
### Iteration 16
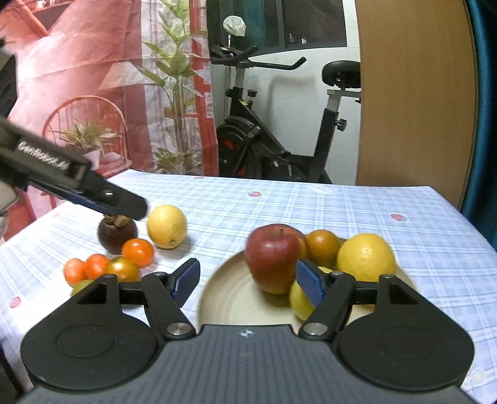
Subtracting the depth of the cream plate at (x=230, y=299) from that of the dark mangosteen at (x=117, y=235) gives 0.053 metres.
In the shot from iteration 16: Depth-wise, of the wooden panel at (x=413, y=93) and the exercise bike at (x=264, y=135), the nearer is the wooden panel.
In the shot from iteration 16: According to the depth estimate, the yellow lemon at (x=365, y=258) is 0.178 metres from the camera.

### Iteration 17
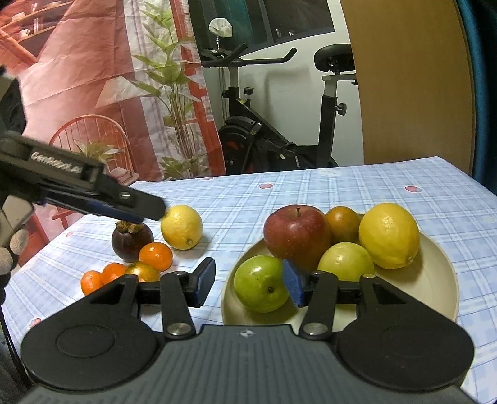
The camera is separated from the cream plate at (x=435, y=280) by 0.140 metres.
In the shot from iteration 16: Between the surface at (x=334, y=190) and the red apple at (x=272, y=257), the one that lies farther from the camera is the surface at (x=334, y=190).
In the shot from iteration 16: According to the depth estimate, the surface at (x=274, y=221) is 0.352 metres from the camera.

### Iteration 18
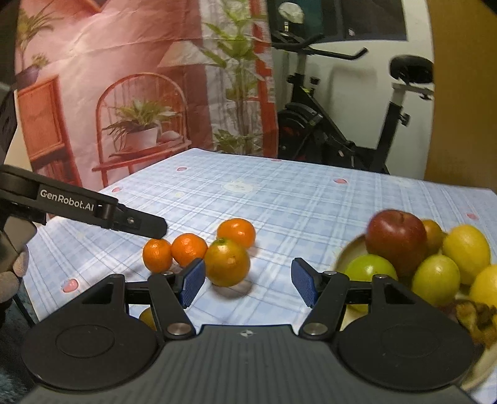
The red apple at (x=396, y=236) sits 0.163 metres from the camera.
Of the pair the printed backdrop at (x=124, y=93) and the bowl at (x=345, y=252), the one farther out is the printed backdrop.
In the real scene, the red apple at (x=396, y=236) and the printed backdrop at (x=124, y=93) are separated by 1.002 metres, point to point.

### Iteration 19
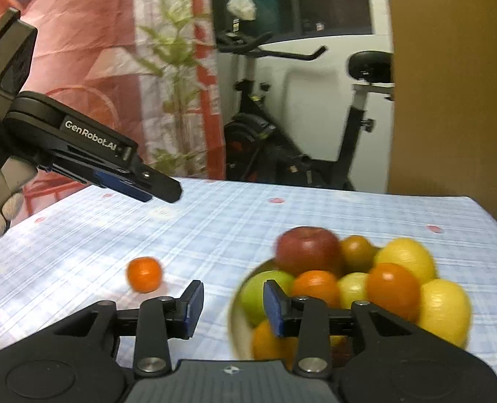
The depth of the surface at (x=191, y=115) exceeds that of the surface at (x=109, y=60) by 0.329 metres.
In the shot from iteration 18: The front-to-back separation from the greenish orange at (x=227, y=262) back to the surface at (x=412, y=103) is 0.695 metres.
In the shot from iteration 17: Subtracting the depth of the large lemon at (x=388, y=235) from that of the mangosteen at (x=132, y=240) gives 0.103 metres.
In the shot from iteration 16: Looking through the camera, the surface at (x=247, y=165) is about 1.341 metres away.
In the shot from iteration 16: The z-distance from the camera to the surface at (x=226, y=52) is 1.150 metres.
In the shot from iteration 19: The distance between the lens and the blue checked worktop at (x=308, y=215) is 0.408 metres.
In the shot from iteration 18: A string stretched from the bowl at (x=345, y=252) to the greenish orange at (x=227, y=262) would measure 0.110 metres.
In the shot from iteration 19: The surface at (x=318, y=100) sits 1.328 metres from the camera.
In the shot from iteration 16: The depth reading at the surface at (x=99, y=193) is 0.132 metres.
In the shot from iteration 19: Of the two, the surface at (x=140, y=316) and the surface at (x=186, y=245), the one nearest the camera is the surface at (x=140, y=316).
